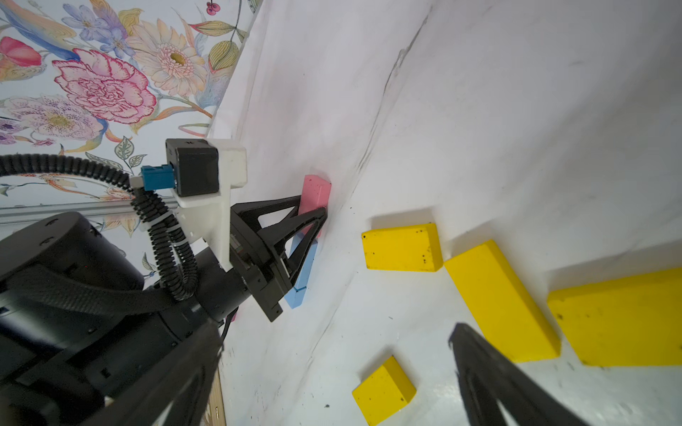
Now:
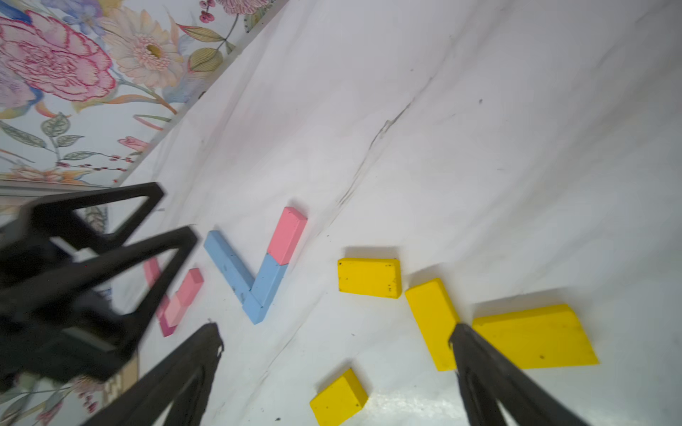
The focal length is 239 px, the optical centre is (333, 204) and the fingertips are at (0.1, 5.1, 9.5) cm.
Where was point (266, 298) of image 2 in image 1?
[301, 281]
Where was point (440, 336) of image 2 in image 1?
[497, 316]
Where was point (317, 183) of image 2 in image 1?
[334, 148]
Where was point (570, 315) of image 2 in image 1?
out of view
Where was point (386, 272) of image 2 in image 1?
[418, 240]
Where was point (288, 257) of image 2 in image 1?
[315, 237]
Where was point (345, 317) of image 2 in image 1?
[380, 297]
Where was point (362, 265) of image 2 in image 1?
[389, 235]
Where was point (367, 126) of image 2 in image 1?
[378, 64]
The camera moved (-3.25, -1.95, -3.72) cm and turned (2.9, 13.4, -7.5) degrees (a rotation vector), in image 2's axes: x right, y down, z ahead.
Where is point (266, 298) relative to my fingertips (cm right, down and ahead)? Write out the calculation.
Match in image 1: (301, 281)
Lens distortion: small
Corrected for the turn = (301, 281) rotated by (-2.9, -13.4, 7.5) degrees = (228, 291)
Shift in x = 228 - 266 = -38 px
Pixels from centre = 228 - 333 = -105 px
Depth = (focal length × move right - pixels from centre × move ahead) / shift = (239 × (-3.25) - (-105) × (-3.72)) / (-38) = (-776.75 - 390.6) / (-38) = -1167.35 / (-38) = 30.7 cm
Right of the camera ≈ -8.5 cm
Down from the camera ≈ 11.3 cm
From the fingertips = (right, down, depth) - fingertips = (-8.5, 11.3, 30.7) - (0.1, 5.1, 9.5) = (-8.6, 6.2, 21.2) cm
Between the fingers? no
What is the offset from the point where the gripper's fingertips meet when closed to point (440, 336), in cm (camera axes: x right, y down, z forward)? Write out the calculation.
Match in image 1: (497, 316)
Lens distortion: small
Corrected for the turn = (497, 316) rotated by (-2.9, -13.4, 7.5) degrees = (414, 333)
Shift in x = 414 - 440 = -26 px
Pixels from centre = 414 - 333 = 81 px
Depth = (focal length × move right - pixels from centre × move ahead) / shift = (239 × (-3.25) - 81 × (-3.72)) / (-26) = (-776.75 - (-301.32)) / (-26) = -475.43 / (-26) = 18.3 cm
Right of the camera ≈ 8.3 cm
Down from the camera ≈ 9.4 cm
From the fingertips = (right, down, depth) - fingertips = (8.3, 9.4, 18.3) - (0.1, 5.1, 9.5) = (8.2, 4.3, 8.8) cm
Between the fingers? no
